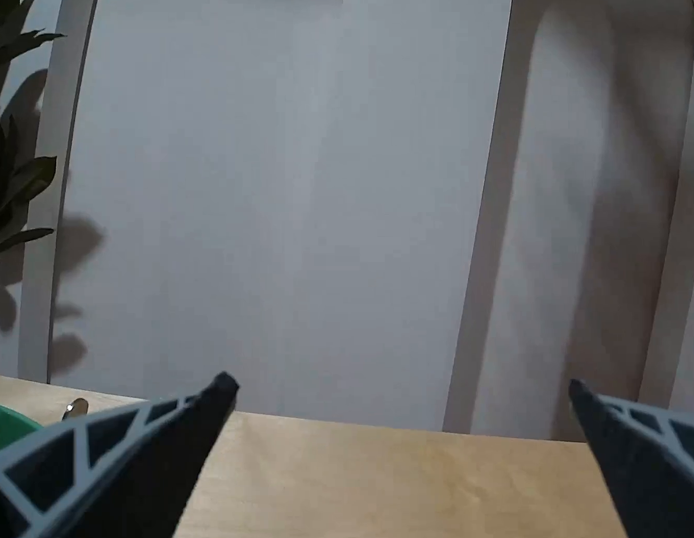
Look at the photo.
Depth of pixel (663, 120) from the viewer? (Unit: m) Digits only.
1.66
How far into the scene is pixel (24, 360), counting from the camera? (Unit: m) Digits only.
1.51
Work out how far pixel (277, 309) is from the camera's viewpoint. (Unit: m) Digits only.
1.68
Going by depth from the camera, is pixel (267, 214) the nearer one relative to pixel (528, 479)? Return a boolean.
false
